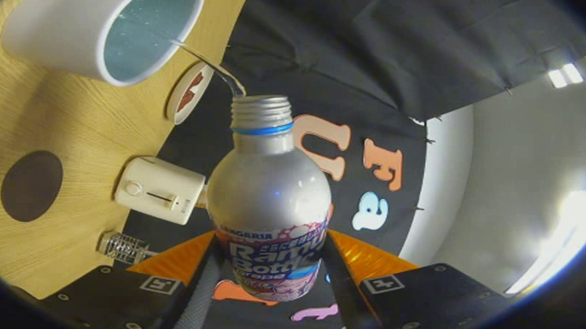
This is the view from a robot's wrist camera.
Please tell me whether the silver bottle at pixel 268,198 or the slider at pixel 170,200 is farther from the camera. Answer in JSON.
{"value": "slider"}
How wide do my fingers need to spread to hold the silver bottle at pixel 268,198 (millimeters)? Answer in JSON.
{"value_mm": 59}
